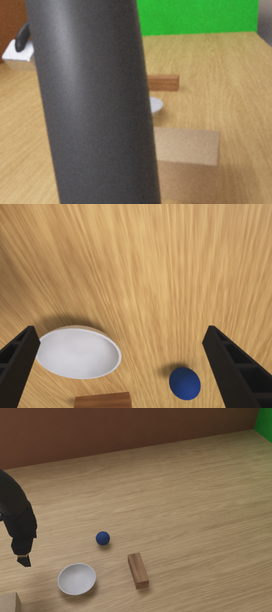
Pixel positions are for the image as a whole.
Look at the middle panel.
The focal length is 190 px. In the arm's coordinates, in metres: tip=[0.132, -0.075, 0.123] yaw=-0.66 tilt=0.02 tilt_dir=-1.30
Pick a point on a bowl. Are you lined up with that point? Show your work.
Bowl: at (78, 352)
Where the gripper would land: (119, 260)
Offset right in the picture ≈ -0.055 m
Offset up in the picture ≈ -0.134 m
Picture right, in the arm's axes = (cos(yaw), sin(yaw)) = (cos(-0.66), sin(-0.66)) = (0.790, -0.613)
Picture up, in the arm's axes = (-sin(yaw), cos(yaw)) = (0.613, 0.790)
Move = offset right × picture right + offset up × picture up = -0.055 × (0.790, -0.613) + (-0.134) × (0.613, 0.790) = (-0.126, -0.072) m
Target = tip + move = (0.132, -0.075) + (-0.126, -0.072) = (0.006, -0.147) m
Length of the move = √((-0.126)² + (-0.072)²) = 0.145 m
Lined up (within 0.02 m)? 0.145 ≥ 0.02, so no
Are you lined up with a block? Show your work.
Block: at (104, 404)
Where the gripper would land: (119, 260)
Offset right in the picture ≈ -0.027 m
Offset up in the picture ≈ -0.262 m
Picture right, in the arm's axes = (cos(yaw), sin(yaw)) = (cos(-0.66), sin(-0.66)) = (0.790, -0.613)
Picture up, in the arm's axes = (-sin(yaw), cos(yaw)) = (0.613, 0.790)
Move = offset right × picture right + offset up × picture up = -0.027 × (0.790, -0.613) + (-0.262) × (0.613, 0.790) = (-0.182, -0.190) m
Target = tip + move = (0.132, -0.075) + (-0.182, -0.190) = (-0.050, -0.265) m
Length of the move = √((-0.182)² + (-0.190)²) = 0.263 m
Lined up (within 0.02 m)? 0.263 ≥ 0.02, so no
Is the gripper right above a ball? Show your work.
Ball: at (184, 383)
Where the gripper would land: (119, 260)
Offset right in the picture ≈ 0.085 m
Offset up in the picture ≈ -0.165 m
Picture right, in the arm's axes = (cos(yaw), sin(yaw)) = (cos(-0.66), sin(-0.66)) = (0.790, -0.613)
Picture up, in the arm's axes = (-sin(yaw), cos(yaw)) = (0.613, 0.790)
Move = offset right × picture right + offset up × picture up = 0.085 × (0.790, -0.613) + (-0.165) × (0.613, 0.790) = (-0.034, -0.182) m
Target = tip + move = (0.132, -0.075) + (-0.034, -0.182) = (0.098, -0.257) m
Length of the move = √((-0.034)² + (-0.182)²) = 0.185 m
Lined up (within 0.02 m)? 0.185 ≥ 0.02, so no
